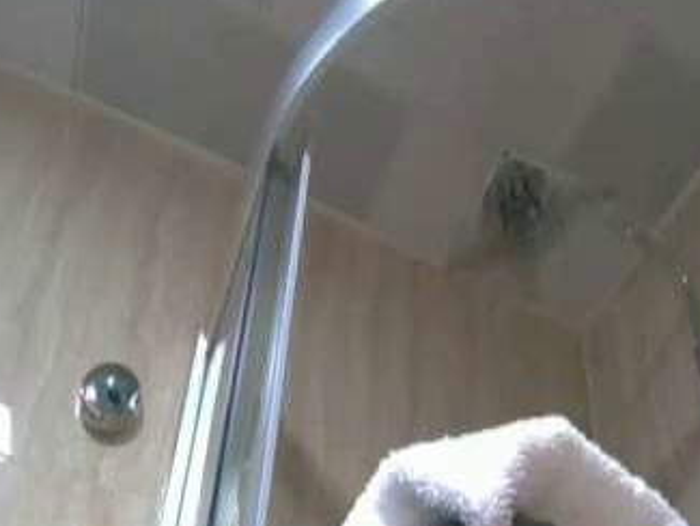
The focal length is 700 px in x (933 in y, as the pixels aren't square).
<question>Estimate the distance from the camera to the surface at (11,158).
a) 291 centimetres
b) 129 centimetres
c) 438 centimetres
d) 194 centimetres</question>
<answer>b</answer>
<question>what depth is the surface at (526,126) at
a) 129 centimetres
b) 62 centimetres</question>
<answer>a</answer>
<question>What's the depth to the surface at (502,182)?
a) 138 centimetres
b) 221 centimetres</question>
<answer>a</answer>
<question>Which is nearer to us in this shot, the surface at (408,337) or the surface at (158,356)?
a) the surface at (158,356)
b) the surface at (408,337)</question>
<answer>a</answer>
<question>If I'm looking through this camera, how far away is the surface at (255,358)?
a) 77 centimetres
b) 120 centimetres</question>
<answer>a</answer>
